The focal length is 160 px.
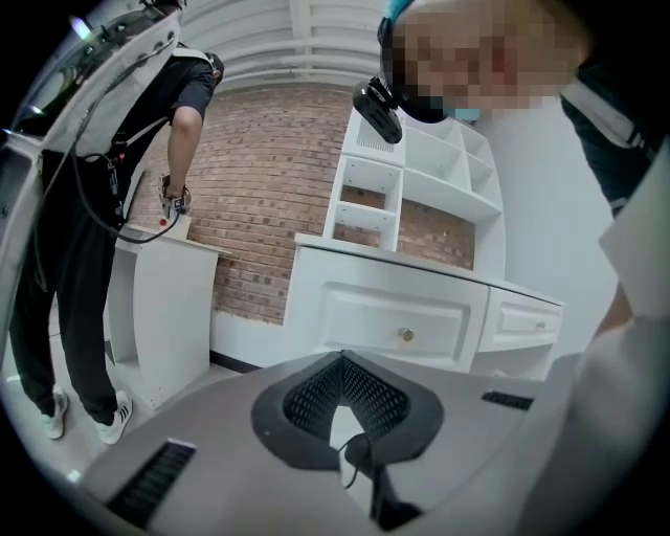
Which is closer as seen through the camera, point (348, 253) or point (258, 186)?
point (348, 253)

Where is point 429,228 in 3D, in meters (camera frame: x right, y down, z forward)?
(0.615, -0.264, 0.931)

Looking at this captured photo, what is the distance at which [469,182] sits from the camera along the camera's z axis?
2.077ft

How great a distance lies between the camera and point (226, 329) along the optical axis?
2.748 feet

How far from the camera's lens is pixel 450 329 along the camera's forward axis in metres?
0.245

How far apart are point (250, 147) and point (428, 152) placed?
1230 mm

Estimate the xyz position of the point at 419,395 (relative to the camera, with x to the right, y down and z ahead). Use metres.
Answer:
(0.035, 0.054, 0.052)

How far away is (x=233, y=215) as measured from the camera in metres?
0.886

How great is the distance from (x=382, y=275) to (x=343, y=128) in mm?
1275

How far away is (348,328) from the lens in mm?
246

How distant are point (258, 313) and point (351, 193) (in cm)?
92.0

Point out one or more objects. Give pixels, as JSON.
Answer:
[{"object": "thin black cord", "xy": [356, 472]}]

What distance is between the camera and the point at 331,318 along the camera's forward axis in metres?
0.247

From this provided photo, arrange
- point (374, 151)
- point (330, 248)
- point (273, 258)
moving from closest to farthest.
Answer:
point (330, 248)
point (374, 151)
point (273, 258)

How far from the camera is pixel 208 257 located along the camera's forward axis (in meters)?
0.682

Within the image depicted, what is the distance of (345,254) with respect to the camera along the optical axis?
0.799ft

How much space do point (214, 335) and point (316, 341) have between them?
1010 millimetres

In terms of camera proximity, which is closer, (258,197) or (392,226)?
(392,226)
